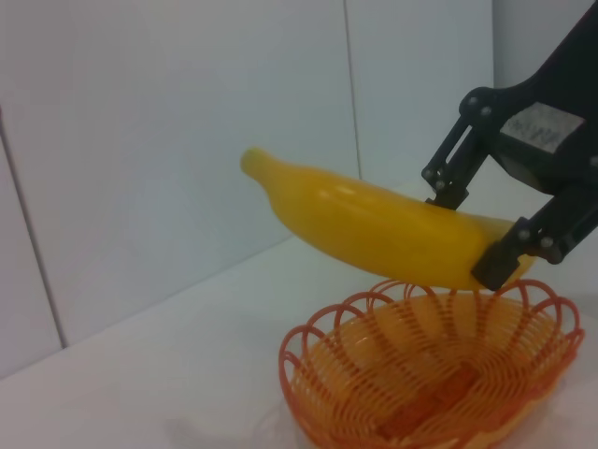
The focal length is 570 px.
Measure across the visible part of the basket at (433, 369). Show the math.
Physical span: about 13.9 cm
Opposite edges: (279, 364), (568, 364)
Span in pixels = 568 - 279 = 289 px
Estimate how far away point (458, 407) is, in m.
0.302
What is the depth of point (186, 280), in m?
0.520
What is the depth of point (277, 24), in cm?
55.1
